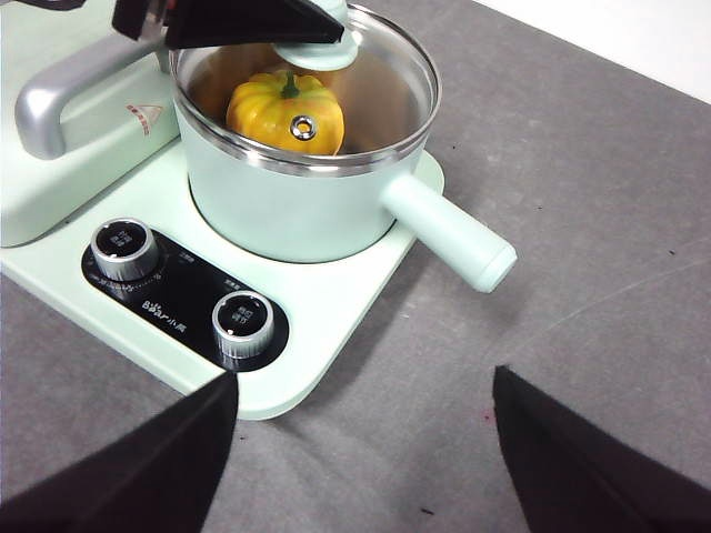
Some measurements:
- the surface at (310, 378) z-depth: 11.1 inches
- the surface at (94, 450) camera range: 11.5 inches
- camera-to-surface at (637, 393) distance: 14.8 inches
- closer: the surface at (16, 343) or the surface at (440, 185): The surface at (16, 343)
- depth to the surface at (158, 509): 3.3 inches
